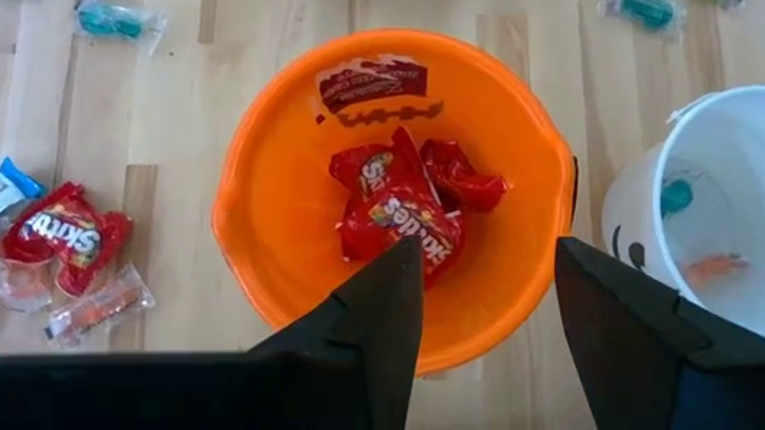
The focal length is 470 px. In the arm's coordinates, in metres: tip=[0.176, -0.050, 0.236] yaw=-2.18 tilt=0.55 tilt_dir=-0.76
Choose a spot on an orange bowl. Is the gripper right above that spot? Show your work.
Orange bowl: pixel (244, 201)
Going straight down, the gripper lands at: (432, 264)
Offset right in the picture: about -0.098 m
Offset up in the picture: about 0.028 m
Picture right, in the arm's axes = (cos(yaw), sin(yaw)) = (cos(-2.18), sin(-2.18)) = (-0.572, -0.820)
Picture up, in the arm's axes = (-sin(yaw), cos(yaw)) = (0.820, -0.572)
Move = offset right * picture right + offset up * picture up = -0.098 * (-0.572, -0.820) + 0.028 * (0.820, -0.572) = (0.079, 0.064) m
Target = tip + move = (0.176, -0.050) + (0.079, 0.064) = (0.255, 0.014) m
Length of the move = sqrt(0.079^2 + 0.064^2) = 0.102 m
Lined up (within 0.02 m)? 0.102 >= 0.02, so no
